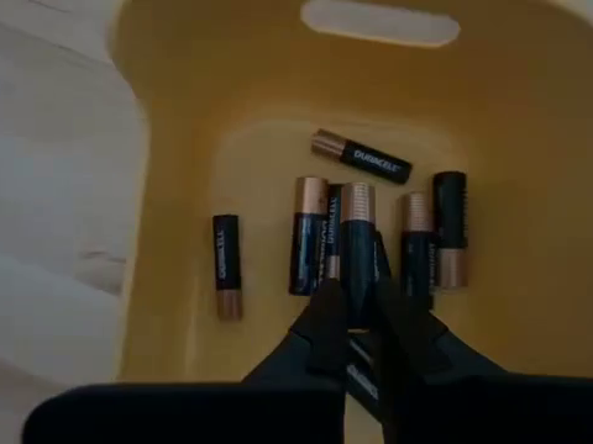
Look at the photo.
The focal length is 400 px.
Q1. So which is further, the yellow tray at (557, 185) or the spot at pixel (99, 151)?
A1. The spot at pixel (99, 151).

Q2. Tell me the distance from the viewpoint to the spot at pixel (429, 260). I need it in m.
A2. 0.164 meters.

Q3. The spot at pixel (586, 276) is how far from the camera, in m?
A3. 0.117 meters.

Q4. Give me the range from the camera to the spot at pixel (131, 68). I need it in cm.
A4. 11.4 centimeters.

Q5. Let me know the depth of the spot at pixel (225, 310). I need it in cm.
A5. 16.6 centimeters.

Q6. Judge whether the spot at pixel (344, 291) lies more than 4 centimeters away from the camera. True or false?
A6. True.

